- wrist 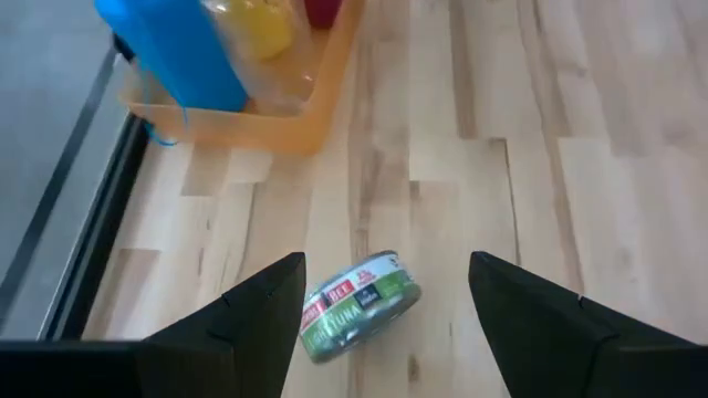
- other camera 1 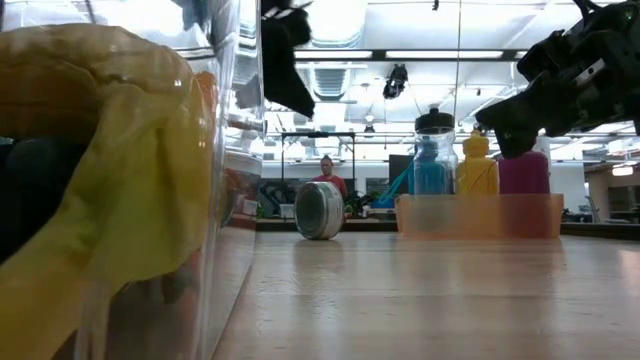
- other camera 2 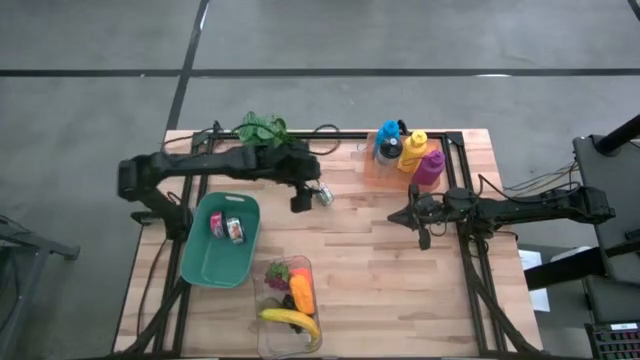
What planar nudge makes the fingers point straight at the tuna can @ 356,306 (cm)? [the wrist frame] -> 1.1 cm to the left / 6.9 cm down
